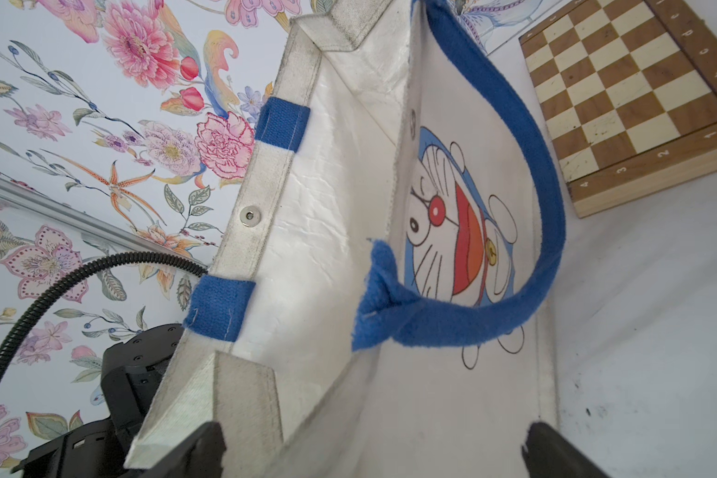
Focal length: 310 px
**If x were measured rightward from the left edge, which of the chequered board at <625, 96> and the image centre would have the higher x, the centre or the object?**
The object.

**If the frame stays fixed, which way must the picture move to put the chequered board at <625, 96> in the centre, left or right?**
Left.

